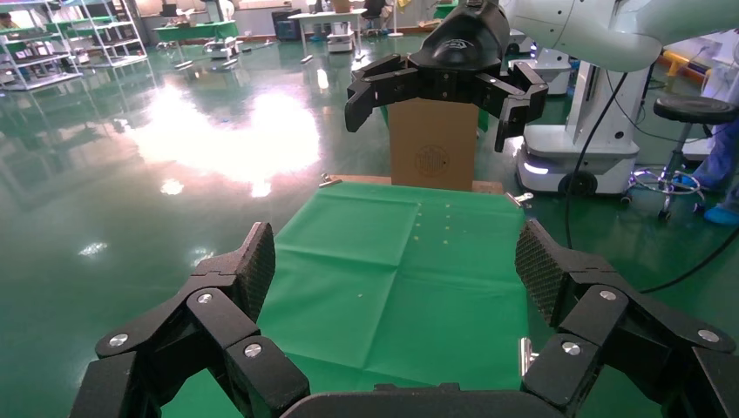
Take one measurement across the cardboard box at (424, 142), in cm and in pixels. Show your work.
Actual span ~ 35.7 cm
Edges: (389, 140), (474, 147)
Span in pixels = sqrt((474 - 389)**2 + (147 - 140)**2) = 85 px
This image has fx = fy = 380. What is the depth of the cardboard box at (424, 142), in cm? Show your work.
Distance from the camera = focal length * actual span / span in pixels = 380 * 35.7 / 85 = 159.6 cm
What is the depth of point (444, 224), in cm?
92.2
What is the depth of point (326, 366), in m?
0.61
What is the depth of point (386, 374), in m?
0.59
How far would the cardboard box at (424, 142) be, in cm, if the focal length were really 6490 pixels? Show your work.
Distance from the camera = focal length * actual span / span in pixels = 6490 * 35.7 / 85 = 2725.8 cm
